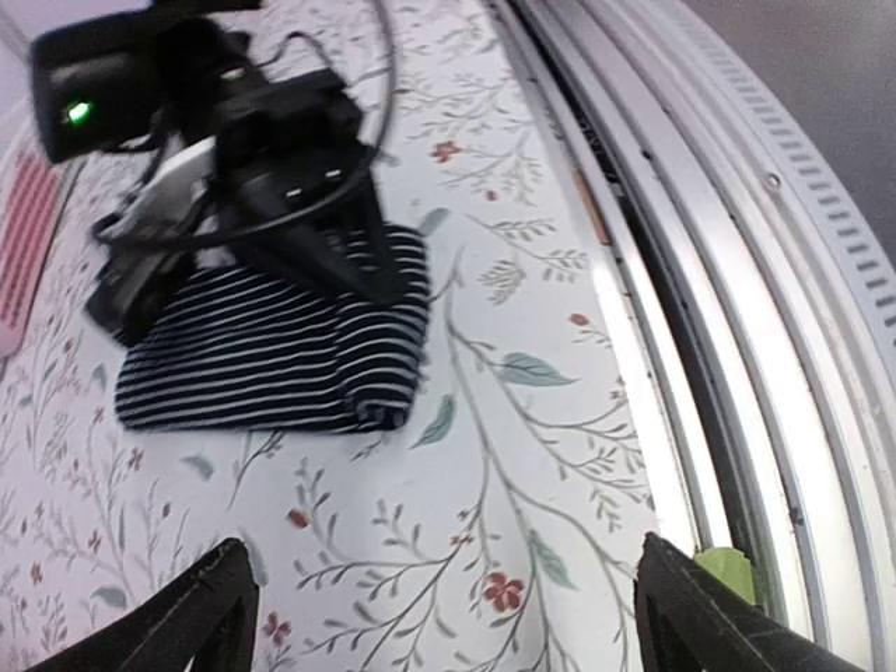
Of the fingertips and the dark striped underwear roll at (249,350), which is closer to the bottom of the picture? The fingertips are closer to the bottom edge than the dark striped underwear roll at (249,350).
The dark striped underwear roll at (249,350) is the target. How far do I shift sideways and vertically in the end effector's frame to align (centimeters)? It's 9.9 centimeters left and 2.1 centimeters down in the gripper's frame.
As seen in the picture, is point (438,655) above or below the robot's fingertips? Point (438,655) appears below the robot's fingertips in the picture.
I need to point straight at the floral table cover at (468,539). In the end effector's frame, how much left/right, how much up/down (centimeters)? The alignment correction needed for the floral table cover at (468,539) in the gripper's own frame is 0.9 centimeters right and 6.6 centimeters down.
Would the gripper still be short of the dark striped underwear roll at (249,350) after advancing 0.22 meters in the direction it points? No.
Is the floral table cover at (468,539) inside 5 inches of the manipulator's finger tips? Yes.
